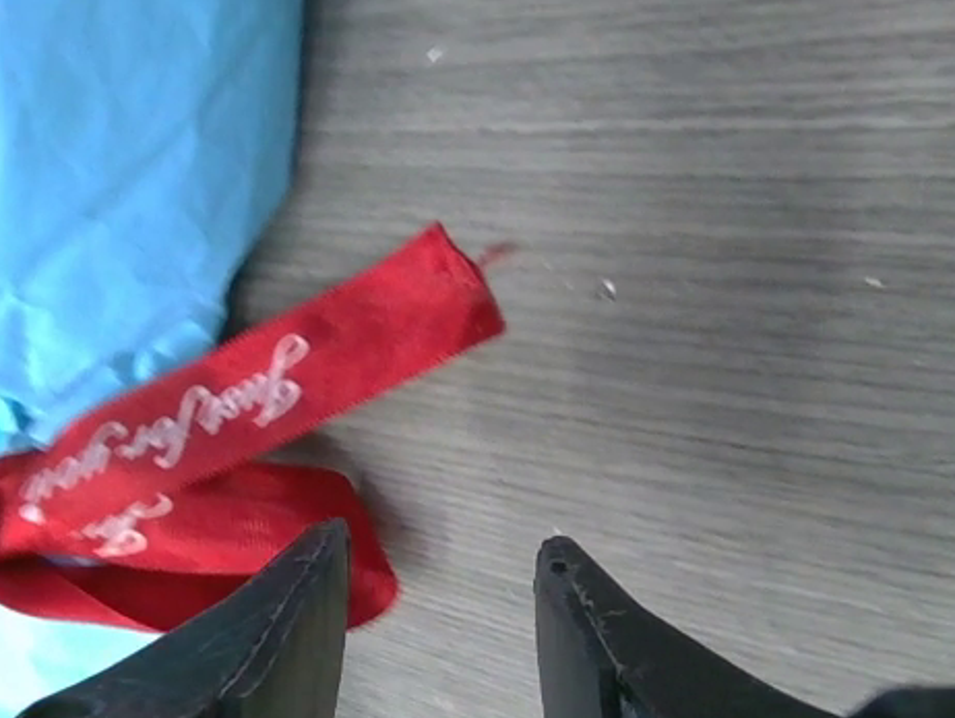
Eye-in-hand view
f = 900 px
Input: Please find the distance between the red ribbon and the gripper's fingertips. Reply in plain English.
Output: I'd put it at 7.6 cm.
